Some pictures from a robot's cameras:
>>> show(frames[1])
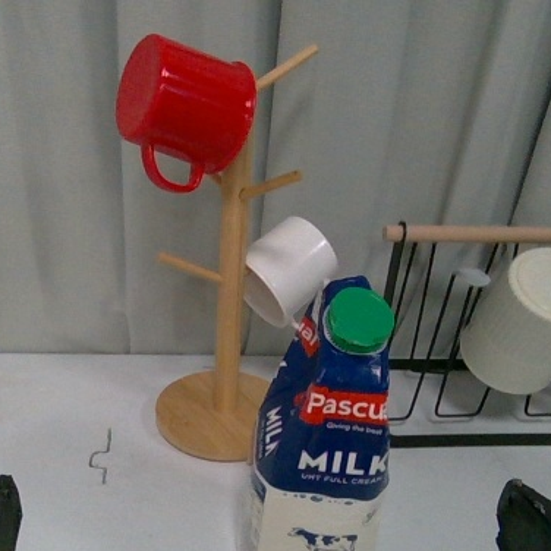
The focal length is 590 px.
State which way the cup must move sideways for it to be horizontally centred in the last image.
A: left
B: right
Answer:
B: right
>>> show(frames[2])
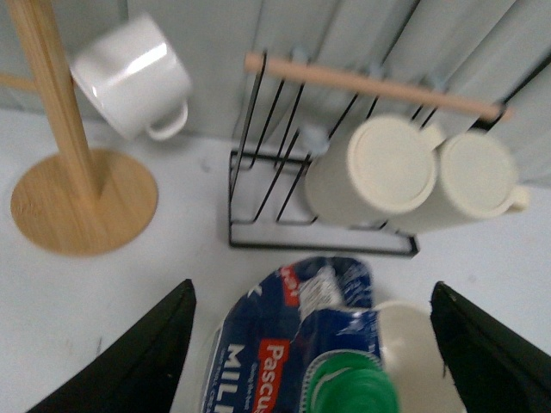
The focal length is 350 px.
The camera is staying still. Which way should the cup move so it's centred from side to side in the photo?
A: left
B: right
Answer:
B: right
